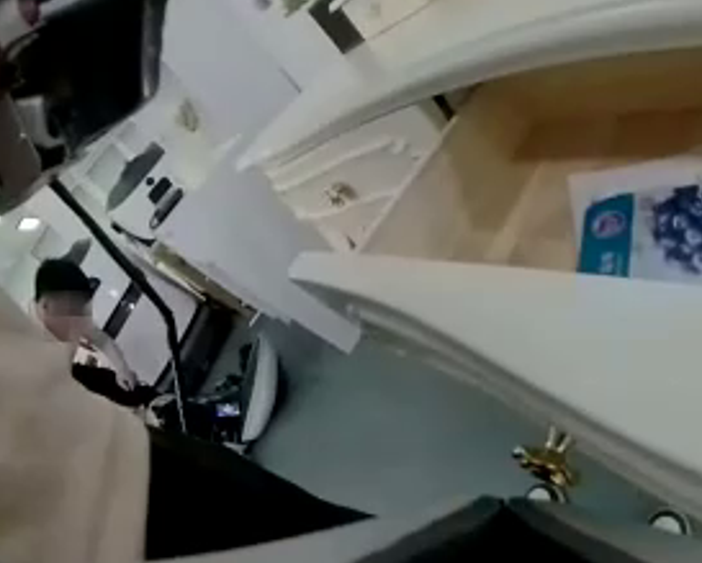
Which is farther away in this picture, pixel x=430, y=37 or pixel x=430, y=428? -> Pixel x=430, y=428
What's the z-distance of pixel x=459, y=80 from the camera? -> 27.2cm
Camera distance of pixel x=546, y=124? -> 35.2cm
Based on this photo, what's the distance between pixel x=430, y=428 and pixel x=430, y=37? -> 96.9cm
